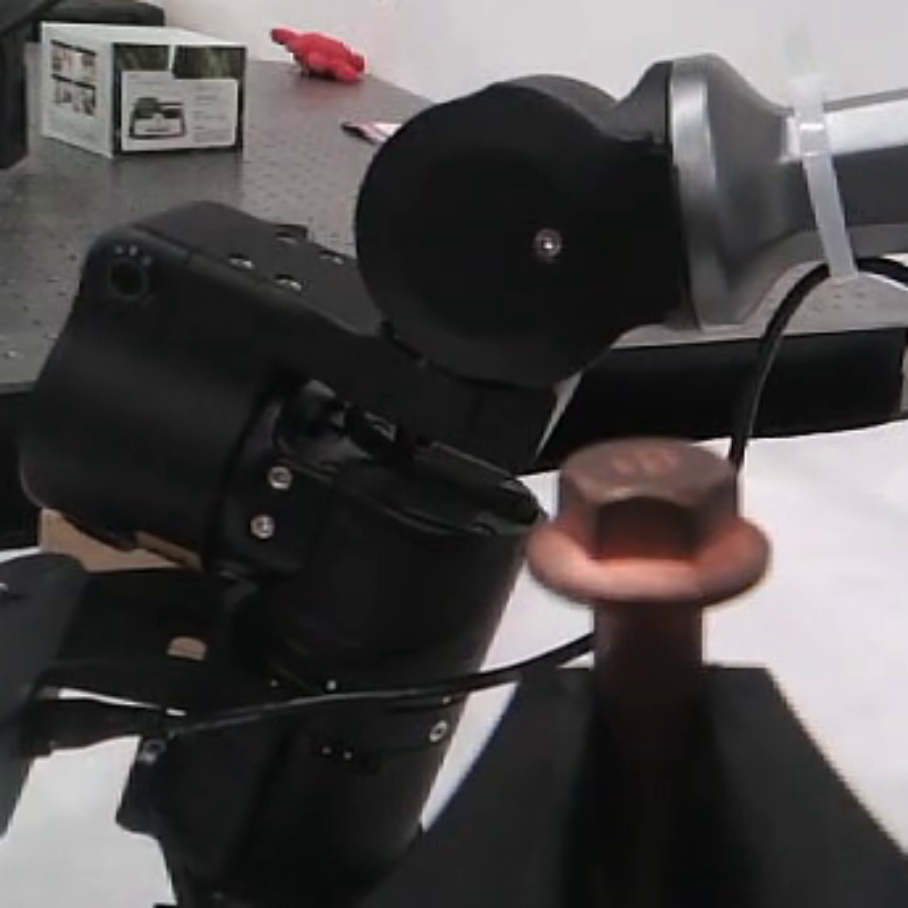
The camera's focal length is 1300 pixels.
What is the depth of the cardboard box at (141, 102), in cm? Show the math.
Actual size ~ 10.0 cm
Edges: (139, 153), (146, 29)
Size in pixels = sqrt((146 - 139)**2 + (153 - 29)**2) = 124 px
Depth = focal length * actual size / size in pixels = 1300 * 10.0 / 124 = 104.8 cm
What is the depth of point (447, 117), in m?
0.26
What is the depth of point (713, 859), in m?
0.10
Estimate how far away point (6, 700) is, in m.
0.26
